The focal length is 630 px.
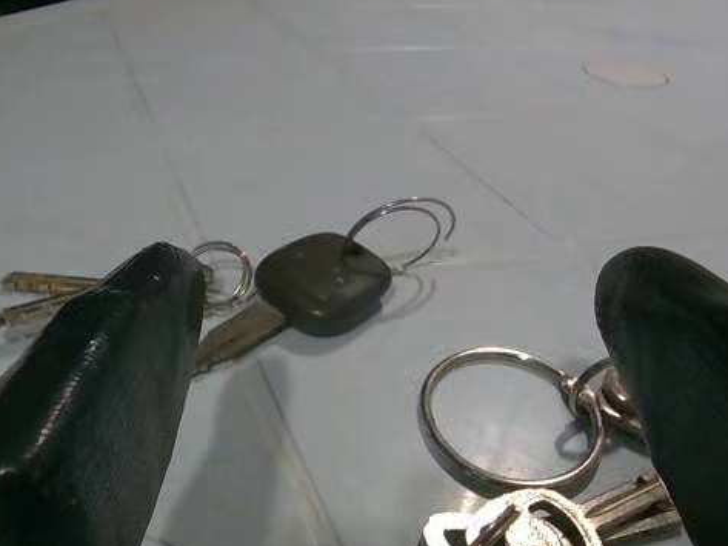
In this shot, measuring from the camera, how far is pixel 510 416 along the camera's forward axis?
0.149 meters

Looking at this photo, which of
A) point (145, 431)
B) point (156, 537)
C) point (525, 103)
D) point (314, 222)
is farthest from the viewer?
point (525, 103)

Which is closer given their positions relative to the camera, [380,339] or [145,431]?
[145,431]

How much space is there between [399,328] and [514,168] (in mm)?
117

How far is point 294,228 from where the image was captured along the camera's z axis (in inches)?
8.21

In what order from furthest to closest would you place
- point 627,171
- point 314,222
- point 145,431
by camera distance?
point 627,171
point 314,222
point 145,431

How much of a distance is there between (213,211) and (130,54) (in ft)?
0.627

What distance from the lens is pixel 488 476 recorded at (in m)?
0.136

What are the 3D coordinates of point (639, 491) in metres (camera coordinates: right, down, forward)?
(0.056, 0.045, 0.132)

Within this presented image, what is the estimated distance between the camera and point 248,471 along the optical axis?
0.134 m

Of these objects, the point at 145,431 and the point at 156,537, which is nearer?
the point at 145,431

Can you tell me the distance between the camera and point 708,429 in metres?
0.076

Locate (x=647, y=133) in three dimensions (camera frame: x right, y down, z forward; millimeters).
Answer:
(137, -68, 302)

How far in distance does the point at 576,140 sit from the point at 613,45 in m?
0.203

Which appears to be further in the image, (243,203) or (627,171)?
(627,171)

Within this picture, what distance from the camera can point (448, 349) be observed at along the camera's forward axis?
166 mm

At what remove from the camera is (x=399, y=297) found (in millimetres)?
182

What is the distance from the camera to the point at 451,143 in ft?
0.906

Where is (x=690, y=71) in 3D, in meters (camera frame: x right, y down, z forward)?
(0.210, -0.130, 0.398)

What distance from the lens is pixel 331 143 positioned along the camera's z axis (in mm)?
268

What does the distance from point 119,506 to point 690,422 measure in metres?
0.069

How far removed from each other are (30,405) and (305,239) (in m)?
0.134

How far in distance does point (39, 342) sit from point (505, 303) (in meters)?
0.138
